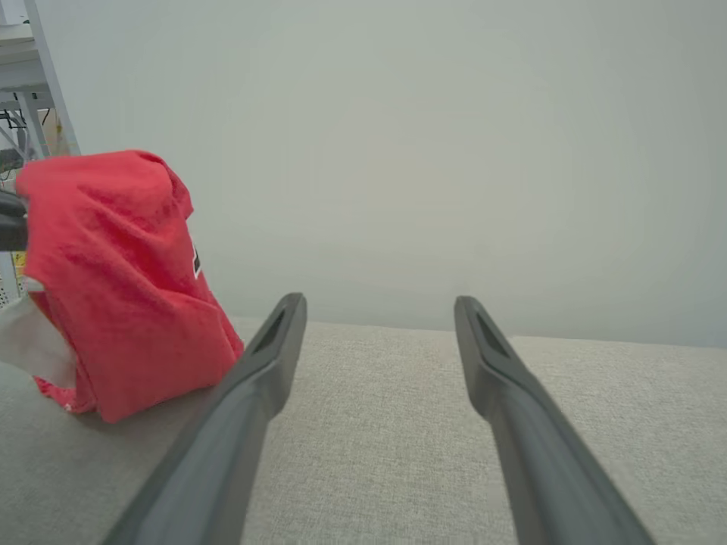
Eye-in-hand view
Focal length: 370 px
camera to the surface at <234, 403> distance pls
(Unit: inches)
around 2.9 in

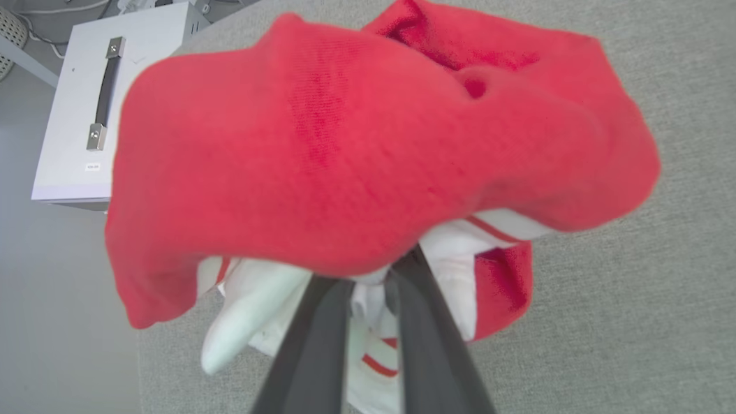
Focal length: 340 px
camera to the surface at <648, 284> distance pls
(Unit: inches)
around 6.5 in

